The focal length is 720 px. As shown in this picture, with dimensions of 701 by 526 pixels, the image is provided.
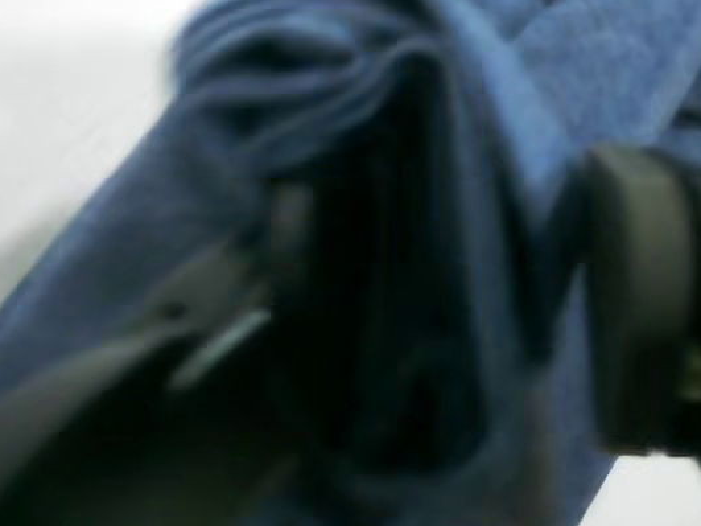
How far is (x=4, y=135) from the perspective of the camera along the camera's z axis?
17.7 centimetres

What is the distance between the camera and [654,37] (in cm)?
18.6

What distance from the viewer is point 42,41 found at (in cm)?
17.8

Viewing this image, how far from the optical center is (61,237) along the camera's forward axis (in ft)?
0.562

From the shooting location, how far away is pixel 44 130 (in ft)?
0.583

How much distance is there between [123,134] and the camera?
0.587 feet

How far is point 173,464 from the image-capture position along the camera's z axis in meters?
0.085

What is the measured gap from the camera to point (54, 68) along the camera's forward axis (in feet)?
0.584
